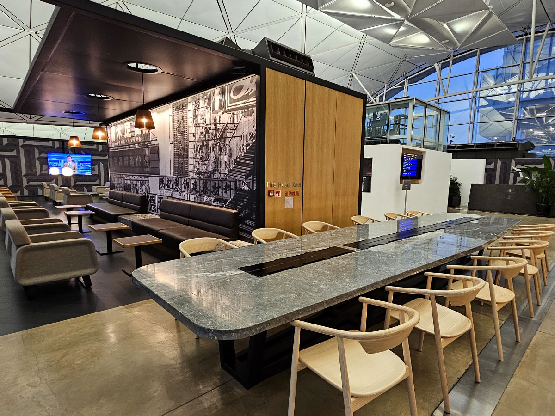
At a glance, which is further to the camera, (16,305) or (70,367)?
(16,305)

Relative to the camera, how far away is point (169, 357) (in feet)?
7.85

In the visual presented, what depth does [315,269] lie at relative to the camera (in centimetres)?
210

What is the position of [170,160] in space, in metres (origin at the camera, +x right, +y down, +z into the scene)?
(-2.35, -1.05, 6.86)

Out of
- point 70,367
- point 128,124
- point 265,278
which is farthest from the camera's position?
point 128,124

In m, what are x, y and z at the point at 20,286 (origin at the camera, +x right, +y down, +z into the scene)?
(-3.17, 0.97, 3.92)

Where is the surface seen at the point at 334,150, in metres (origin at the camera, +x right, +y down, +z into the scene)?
(1.00, -0.99, 5.27)

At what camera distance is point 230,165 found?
16.5 feet

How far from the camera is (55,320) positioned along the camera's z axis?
9.91 ft

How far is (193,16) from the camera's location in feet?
31.8

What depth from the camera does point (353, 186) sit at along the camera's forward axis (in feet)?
18.8

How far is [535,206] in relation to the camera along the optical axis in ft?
34.1

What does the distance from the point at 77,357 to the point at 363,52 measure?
1502 cm

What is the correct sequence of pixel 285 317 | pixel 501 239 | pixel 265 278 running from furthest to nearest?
pixel 501 239 → pixel 265 278 → pixel 285 317

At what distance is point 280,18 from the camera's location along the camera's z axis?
413 inches

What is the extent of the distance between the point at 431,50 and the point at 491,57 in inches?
236

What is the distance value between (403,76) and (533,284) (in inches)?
685

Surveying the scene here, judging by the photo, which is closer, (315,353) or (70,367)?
(315,353)

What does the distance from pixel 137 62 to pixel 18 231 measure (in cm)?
264

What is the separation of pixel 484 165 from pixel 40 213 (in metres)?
14.8

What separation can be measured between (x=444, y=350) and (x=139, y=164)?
798cm

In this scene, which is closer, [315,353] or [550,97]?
[315,353]

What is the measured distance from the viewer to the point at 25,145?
1531 cm
